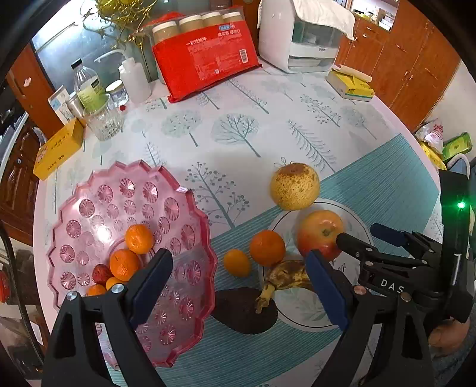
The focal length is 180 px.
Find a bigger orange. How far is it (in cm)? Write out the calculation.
Position in the image: (267, 247)
Edge pixels: (252, 257), (282, 238)
Size in the image = √((282 − 252)² + (257 − 238)²) = 36 px
True size ≈ 4.4 cm
Depth = focal length × true size / size in the image = 180 × 4.4 / 36 = 22.0 cm
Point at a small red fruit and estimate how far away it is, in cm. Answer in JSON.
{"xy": [99, 273], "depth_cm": 19.1}
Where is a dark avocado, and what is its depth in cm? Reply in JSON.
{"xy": [238, 312], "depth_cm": 16.6}
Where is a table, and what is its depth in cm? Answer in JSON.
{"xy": [238, 125], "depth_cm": 33.9}
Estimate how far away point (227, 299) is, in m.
0.18
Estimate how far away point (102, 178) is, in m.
0.22
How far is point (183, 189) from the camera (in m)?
0.20
